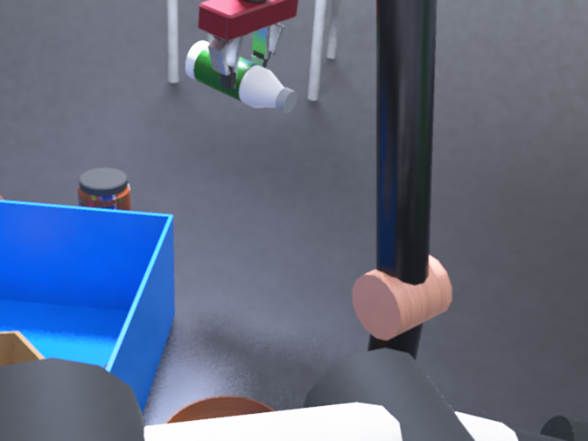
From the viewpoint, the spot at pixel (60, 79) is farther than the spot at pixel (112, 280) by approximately 86.4 cm.
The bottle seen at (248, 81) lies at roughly 94.0 cm from the camera.
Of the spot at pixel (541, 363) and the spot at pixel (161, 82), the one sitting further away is the spot at pixel (161, 82).
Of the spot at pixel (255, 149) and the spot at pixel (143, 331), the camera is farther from the spot at pixel (255, 149).
